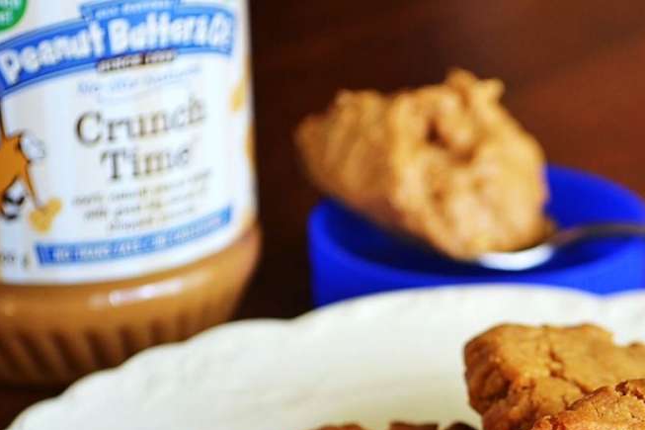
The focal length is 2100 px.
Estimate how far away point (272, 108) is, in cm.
57.9
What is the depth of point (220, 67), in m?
0.424
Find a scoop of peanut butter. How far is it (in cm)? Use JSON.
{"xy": [433, 165], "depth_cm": 46.9}
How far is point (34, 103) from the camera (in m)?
0.406
